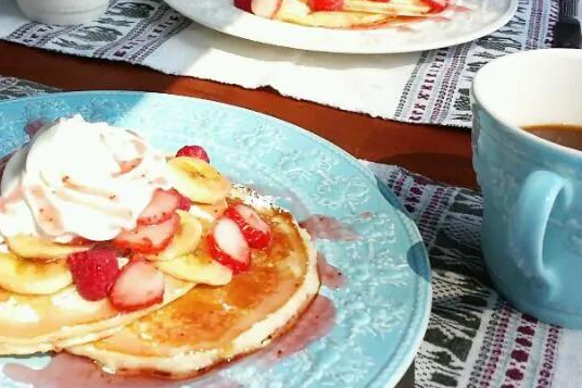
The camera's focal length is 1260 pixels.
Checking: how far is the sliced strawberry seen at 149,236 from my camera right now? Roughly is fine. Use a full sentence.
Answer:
Judging by eye, the sliced strawberry seen at 149,236 is 0.53 m from the camera.
